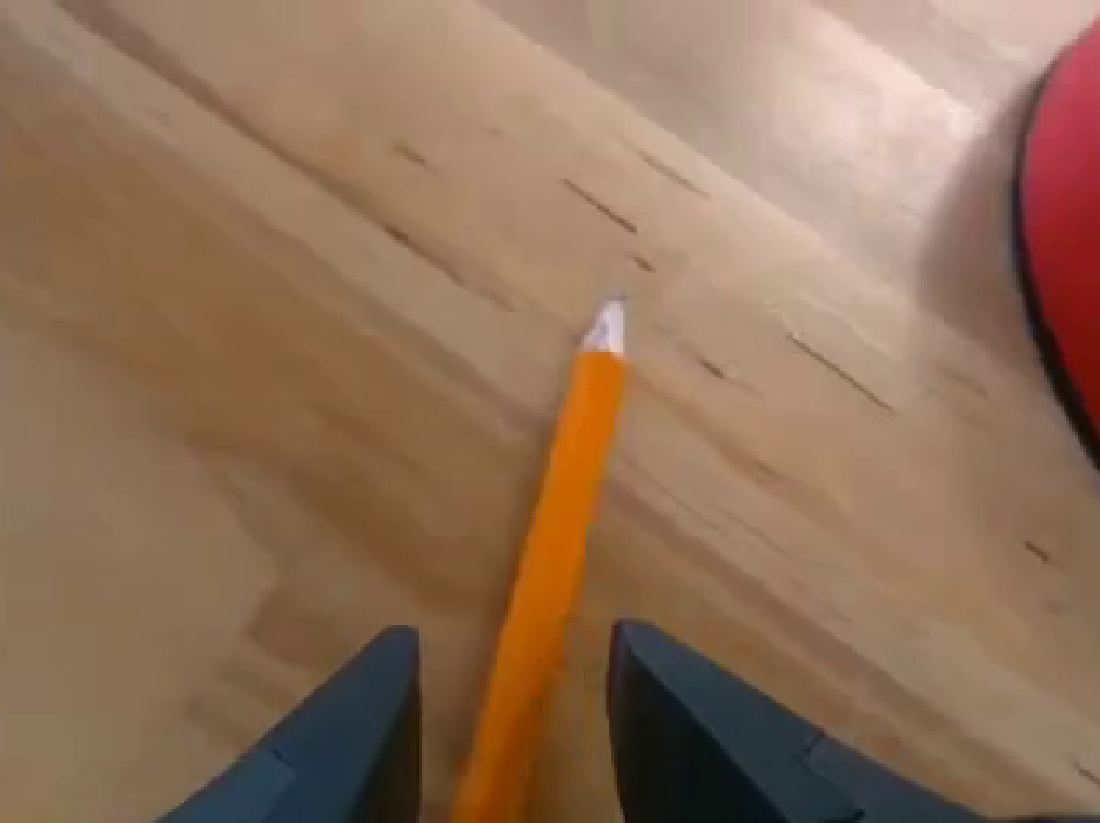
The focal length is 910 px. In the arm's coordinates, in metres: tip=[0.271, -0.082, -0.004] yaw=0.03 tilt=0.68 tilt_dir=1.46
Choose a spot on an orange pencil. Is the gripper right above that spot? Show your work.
Orange pencil: at (554, 531)
Where the gripper would land: (496, 667)
Gap right in the image ≈ 0.009 m
Gap up in the image ≈ 0.019 m
Image right, in the arm's axes = (cos(yaw), sin(yaw)) = (cos(0.03), sin(0.03)) = (1.000, 0.030)
Image up, in the arm's axes = (-sin(yaw), cos(yaw)) = (-0.030, 1.000)
Move = gap right * image right + gap up * image up = 0.009 * (1.000, 0.030) + 0.019 * (-0.030, 1.000) = (0.008, 0.019) m
Goal = tip + move = (0.271, -0.082) + (0.008, 0.019) = (0.279, -0.063) m
Distance to move = sqrt(0.008^2 + 0.019^2) = 0.021 m
Lined up (within 0.02 m)? 0.021 >= 0.02, so no
